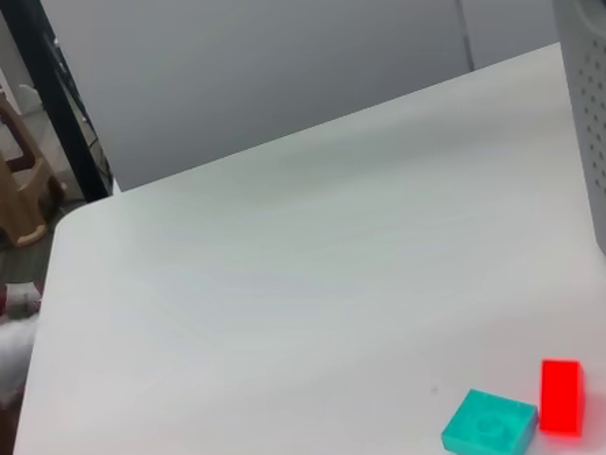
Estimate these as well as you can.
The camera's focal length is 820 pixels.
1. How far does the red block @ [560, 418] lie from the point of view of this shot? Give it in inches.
14.0 in.
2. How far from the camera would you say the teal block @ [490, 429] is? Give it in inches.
14.2 in.
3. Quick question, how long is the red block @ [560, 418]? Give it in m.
0.031 m.
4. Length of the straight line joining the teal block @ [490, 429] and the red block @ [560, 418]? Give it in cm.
2.9 cm.
